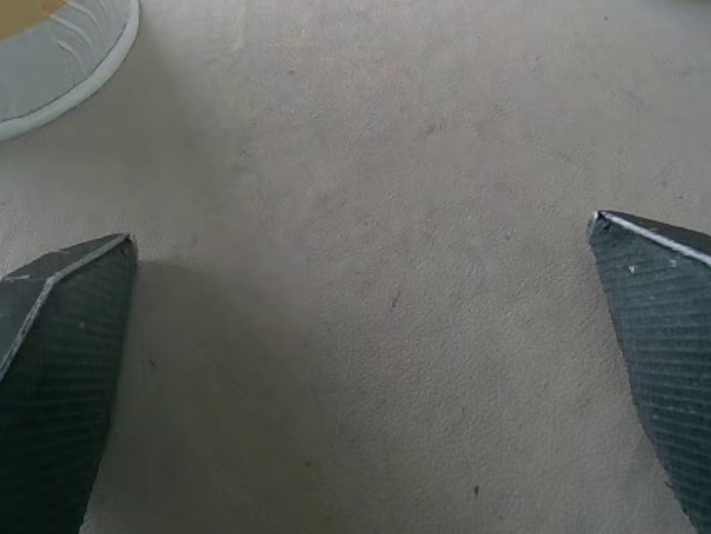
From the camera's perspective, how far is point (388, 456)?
0.089m

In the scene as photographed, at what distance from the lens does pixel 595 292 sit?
4.11 inches

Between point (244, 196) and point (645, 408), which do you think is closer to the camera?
point (645, 408)

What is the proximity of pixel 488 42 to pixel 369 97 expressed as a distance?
0.030 meters

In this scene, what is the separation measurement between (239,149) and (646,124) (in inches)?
3.00

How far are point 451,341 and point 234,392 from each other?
32 millimetres

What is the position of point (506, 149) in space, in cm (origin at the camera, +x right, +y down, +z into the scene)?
(2.7, -2.1, 11.7)

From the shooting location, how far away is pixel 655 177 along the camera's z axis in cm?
11.7

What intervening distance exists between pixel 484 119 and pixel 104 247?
0.070 metres

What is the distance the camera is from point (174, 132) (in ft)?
0.385

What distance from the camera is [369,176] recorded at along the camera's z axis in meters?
0.112

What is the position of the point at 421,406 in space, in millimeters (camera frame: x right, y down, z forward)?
(9, 19, 94)

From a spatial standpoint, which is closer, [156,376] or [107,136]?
[156,376]

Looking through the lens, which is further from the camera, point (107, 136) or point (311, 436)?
point (107, 136)

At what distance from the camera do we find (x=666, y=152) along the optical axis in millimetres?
121

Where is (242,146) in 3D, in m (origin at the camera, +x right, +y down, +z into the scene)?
(-0.020, -0.022, 0.116)

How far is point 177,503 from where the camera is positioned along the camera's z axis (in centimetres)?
8.4

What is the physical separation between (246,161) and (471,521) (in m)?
0.067

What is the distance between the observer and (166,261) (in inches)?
4.03

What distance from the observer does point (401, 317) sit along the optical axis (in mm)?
100
